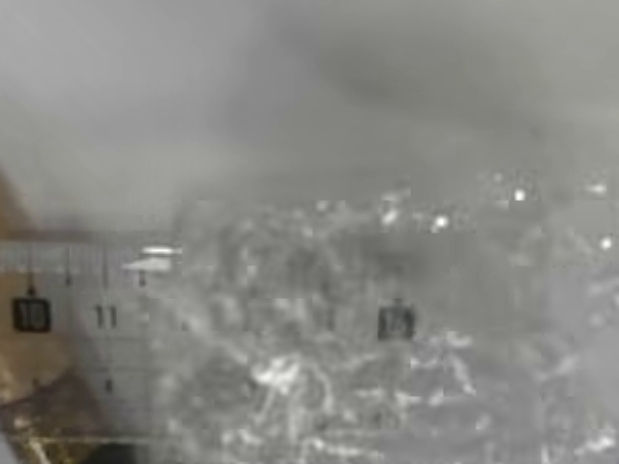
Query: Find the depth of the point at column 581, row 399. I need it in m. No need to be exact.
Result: 0.17
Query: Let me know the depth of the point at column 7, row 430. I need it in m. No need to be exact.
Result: 0.15
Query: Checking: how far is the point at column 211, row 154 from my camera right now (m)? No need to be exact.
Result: 0.15
